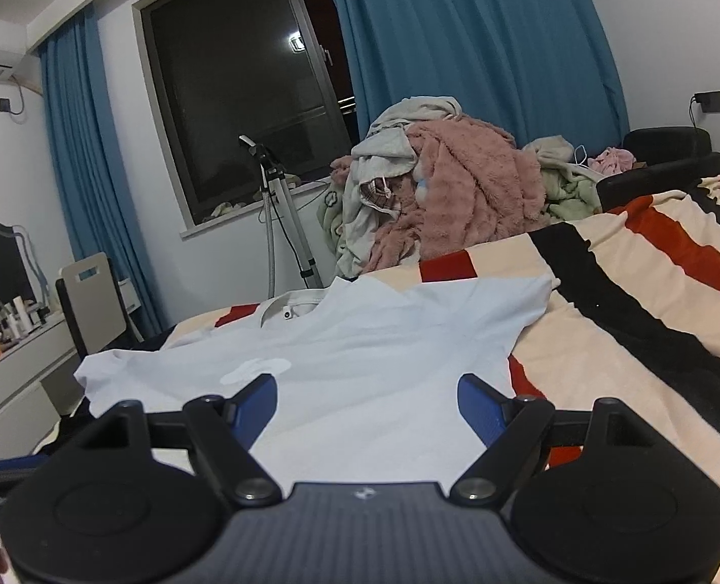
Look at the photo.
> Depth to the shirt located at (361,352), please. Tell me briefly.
445 mm or so.
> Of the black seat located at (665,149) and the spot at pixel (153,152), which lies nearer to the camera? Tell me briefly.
The black seat located at (665,149) is in front.
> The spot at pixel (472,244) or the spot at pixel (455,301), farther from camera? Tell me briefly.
The spot at pixel (472,244) is the farther one.
